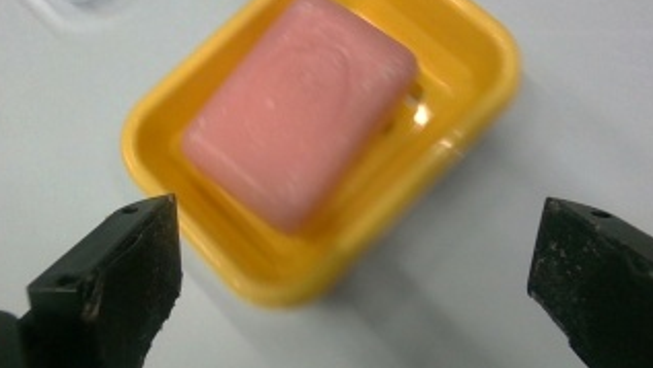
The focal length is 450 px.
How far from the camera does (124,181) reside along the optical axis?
19.1 cm

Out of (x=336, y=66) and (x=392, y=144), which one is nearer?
(x=336, y=66)

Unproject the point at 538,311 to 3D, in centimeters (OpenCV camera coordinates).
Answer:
(8.0, 4.8, 17.0)

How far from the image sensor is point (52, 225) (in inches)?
7.40

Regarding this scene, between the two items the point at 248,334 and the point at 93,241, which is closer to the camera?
the point at 93,241

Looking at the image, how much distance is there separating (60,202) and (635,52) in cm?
25.2

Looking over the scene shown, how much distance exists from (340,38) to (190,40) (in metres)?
0.086

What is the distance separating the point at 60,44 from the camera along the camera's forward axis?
208 mm

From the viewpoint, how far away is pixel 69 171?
0.634 feet

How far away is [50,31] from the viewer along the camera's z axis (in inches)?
8.26

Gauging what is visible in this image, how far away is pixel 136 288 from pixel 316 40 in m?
0.107

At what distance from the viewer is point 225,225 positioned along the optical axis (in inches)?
6.35

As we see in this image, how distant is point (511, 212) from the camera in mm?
179

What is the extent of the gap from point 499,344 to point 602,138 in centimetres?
9.2

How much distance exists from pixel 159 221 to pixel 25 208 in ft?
0.472

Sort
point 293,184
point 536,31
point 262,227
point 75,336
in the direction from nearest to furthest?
point 75,336 < point 293,184 < point 262,227 < point 536,31

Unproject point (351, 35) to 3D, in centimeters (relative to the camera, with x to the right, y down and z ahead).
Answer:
(0.8, -5.0, 15.3)

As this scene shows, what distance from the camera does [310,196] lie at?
143 millimetres

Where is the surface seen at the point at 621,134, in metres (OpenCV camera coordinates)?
(0.118, -0.020, 0.184)

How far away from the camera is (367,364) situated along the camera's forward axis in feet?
0.552

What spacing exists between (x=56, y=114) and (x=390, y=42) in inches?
6.00

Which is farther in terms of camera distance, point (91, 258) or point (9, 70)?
point (9, 70)

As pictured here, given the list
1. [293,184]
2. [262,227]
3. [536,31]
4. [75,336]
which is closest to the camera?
[75,336]
